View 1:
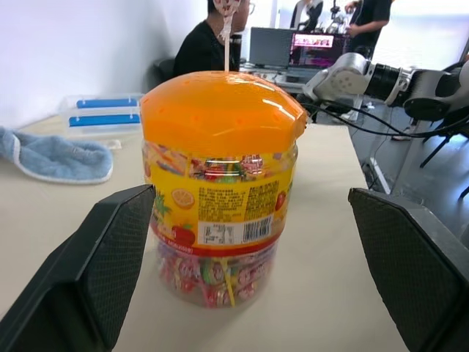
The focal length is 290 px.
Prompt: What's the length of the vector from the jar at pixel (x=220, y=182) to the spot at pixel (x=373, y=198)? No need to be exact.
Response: 108 mm.

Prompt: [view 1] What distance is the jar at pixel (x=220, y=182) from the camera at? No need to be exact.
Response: 183 mm.

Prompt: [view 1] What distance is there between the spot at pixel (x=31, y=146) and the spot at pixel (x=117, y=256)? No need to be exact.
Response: 521 mm.

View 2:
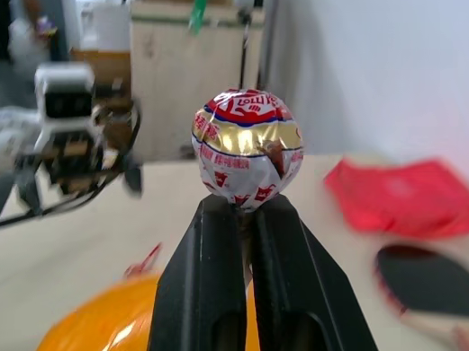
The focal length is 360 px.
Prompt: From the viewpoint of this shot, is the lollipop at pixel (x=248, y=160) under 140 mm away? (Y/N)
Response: Y.

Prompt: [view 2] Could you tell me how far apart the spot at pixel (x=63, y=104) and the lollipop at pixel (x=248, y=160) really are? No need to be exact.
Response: 287 mm.

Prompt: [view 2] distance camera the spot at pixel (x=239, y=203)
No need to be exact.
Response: 81 mm.

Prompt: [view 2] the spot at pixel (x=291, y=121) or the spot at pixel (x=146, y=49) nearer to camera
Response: The spot at pixel (x=291, y=121).

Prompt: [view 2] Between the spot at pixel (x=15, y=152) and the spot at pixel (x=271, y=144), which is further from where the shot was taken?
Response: The spot at pixel (x=15, y=152).

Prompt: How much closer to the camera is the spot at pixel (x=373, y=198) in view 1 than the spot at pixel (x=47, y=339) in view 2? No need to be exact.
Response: 82 mm.

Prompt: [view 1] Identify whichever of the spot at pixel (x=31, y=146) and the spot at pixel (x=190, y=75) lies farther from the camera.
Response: The spot at pixel (x=31, y=146).

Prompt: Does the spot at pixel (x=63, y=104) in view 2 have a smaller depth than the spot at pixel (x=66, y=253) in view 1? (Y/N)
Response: N.

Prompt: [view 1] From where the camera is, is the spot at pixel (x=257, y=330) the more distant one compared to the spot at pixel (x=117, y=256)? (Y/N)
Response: Y.

